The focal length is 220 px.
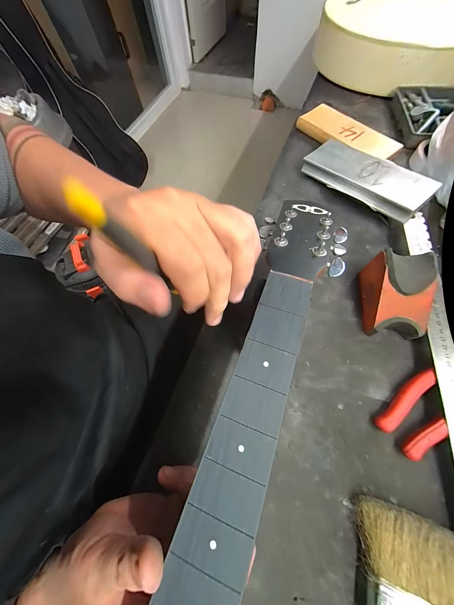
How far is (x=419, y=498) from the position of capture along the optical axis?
0.772ft

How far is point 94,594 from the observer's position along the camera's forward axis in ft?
0.482

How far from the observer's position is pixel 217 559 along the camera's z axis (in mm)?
134

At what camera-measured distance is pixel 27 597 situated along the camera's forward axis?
18.0 centimetres

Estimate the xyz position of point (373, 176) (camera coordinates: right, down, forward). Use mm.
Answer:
(235, -203, 351)

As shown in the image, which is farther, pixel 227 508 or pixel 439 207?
pixel 439 207

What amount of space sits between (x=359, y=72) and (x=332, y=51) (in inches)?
3.26

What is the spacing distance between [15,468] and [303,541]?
265 millimetres

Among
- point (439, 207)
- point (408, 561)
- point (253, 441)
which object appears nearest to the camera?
point (253, 441)

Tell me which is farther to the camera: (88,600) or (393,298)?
(393,298)

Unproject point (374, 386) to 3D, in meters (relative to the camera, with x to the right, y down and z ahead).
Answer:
(0.184, 0.105, 0.277)

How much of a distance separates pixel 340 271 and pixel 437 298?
14.9cm

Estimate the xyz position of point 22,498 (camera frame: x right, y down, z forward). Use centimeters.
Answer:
(-15.6, 14.9, 16.5)

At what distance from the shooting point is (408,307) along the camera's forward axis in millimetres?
280

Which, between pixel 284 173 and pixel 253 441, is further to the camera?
pixel 284 173

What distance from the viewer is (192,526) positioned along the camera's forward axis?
0.463 ft

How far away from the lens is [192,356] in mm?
301

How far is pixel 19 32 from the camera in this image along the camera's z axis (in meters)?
0.911

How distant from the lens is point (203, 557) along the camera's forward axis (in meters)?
0.135

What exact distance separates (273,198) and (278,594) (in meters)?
0.511

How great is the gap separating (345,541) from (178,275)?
0.308m

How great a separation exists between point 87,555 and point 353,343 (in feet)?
1.082

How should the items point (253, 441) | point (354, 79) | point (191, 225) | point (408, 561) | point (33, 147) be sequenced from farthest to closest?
1. point (354, 79)
2. point (33, 147)
3. point (408, 561)
4. point (253, 441)
5. point (191, 225)
